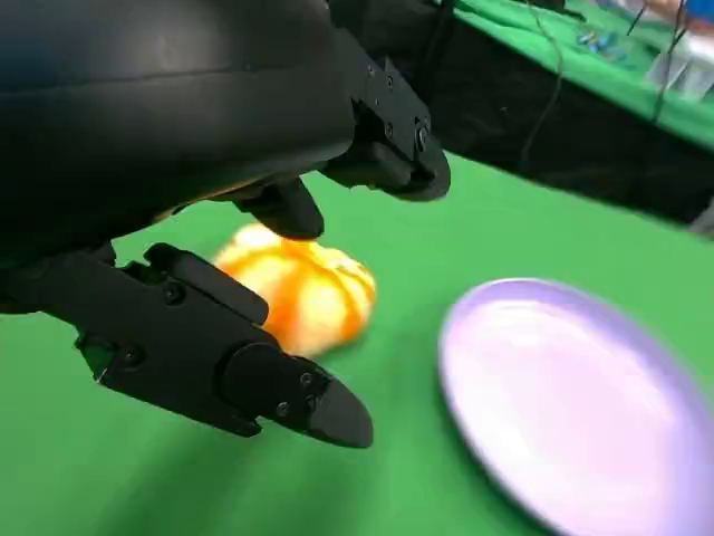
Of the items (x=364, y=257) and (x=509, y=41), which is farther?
(x=509, y=41)

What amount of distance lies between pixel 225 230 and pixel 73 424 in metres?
0.173

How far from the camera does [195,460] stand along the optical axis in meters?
0.213

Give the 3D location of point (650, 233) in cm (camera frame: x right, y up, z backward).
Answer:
(34.6, 4.3, -52.4)

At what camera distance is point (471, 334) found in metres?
0.307

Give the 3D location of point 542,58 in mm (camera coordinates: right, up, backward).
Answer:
(314, 370, -761)

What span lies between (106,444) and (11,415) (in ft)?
0.153

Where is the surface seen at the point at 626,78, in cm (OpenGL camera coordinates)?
(45.5, 33.1, -75.1)

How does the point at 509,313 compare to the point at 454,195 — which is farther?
the point at 454,195

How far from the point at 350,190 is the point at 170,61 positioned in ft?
1.209

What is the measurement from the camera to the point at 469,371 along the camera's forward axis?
28.7 cm

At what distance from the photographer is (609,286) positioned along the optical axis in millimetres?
420

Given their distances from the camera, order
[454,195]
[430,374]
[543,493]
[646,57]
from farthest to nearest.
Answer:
[646,57] > [454,195] > [430,374] > [543,493]

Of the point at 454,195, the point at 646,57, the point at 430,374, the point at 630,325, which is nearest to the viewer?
the point at 430,374

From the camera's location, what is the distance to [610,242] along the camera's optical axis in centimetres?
48.3

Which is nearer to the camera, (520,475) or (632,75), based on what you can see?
(520,475)

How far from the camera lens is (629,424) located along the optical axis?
0.961 ft

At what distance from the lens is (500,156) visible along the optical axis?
872 millimetres

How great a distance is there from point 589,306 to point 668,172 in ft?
2.065

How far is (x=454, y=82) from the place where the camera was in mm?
830

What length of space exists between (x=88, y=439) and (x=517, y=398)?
24.4 cm

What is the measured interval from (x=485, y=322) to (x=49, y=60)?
304 mm

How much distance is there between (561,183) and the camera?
0.861 metres
